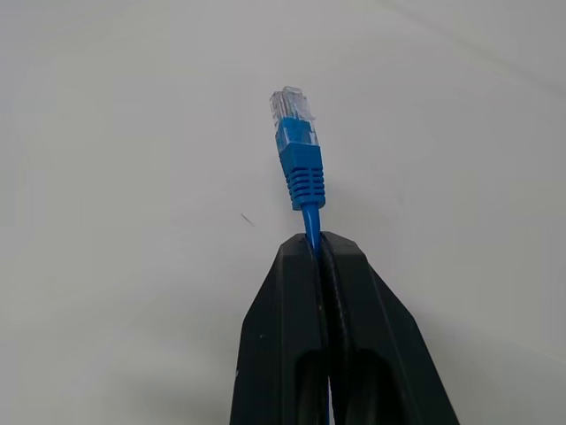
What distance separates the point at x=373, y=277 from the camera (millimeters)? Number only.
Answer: 71
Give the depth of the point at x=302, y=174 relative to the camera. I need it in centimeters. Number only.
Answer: 10.3
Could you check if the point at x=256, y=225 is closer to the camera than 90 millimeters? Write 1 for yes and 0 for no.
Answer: 0
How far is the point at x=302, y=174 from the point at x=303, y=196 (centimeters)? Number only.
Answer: 0.7
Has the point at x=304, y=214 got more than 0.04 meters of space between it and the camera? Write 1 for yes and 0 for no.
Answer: 1
